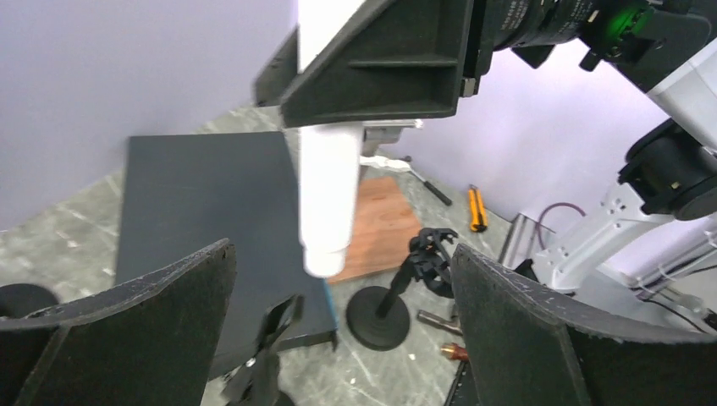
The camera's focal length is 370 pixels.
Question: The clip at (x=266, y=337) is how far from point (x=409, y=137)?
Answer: Measured point to point, point (x=409, y=137) and the clip at (x=266, y=337) are 74.6 centimetres apart.

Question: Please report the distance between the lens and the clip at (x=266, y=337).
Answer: The distance between the lens and the clip at (x=266, y=337) is 23.4 centimetres.

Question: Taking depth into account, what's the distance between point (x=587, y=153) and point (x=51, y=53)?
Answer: The vector from point (x=587, y=153) to point (x=51, y=53) has a length of 91.8 centimetres.

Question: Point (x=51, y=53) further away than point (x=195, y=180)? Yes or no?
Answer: No

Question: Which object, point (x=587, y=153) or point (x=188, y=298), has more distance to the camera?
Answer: When point (x=587, y=153) and point (x=188, y=298) are compared by camera distance, the farther is point (x=587, y=153).

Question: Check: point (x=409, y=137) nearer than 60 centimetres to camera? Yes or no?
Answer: No

